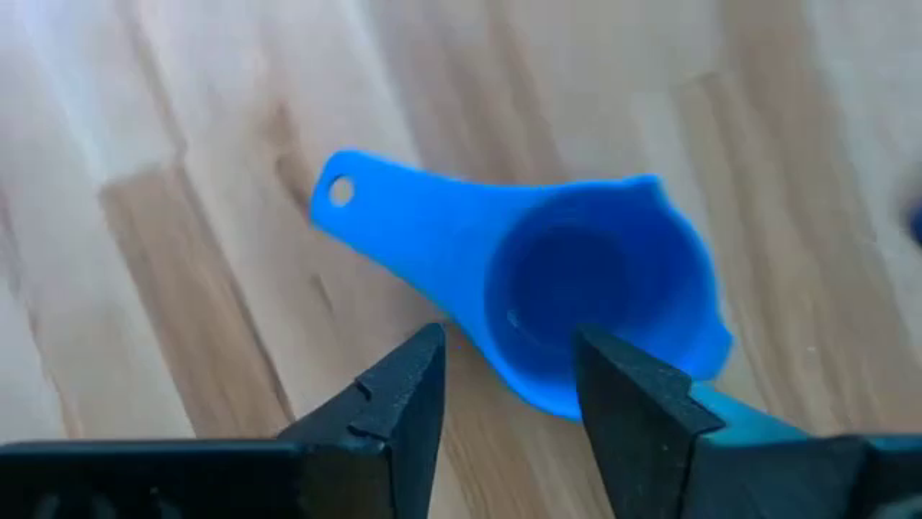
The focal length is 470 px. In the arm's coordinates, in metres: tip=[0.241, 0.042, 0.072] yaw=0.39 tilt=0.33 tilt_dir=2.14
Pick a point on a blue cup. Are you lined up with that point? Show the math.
Blue cup: pixel (576, 296)
Where the gripper would land: (508, 300)
Offset right in the image ≈ 0.028 m
Offset up in the image ≈ 0.000 m
Image right, in the arm's axes = (cos(yaw), sin(yaw)) = (cos(0.39), sin(0.39)) = (0.925, 0.380)
Image up, in the arm's axes = (-sin(yaw), cos(yaw)) = (-0.380, 0.925)
Move = offset right · image right + offset up · image up = 0.028 · (0.925, 0.380) + 0.000 · (-0.380, 0.925) = (0.026, 0.011) m
Target = tip + move = (0.241, 0.042) + (0.026, 0.011) = (0.267, 0.053) m
Distance to move = √(0.026² + 0.011²) = 0.028 m
Lined up (within 0.02 m)? 0.028 ≥ 0.02, so no
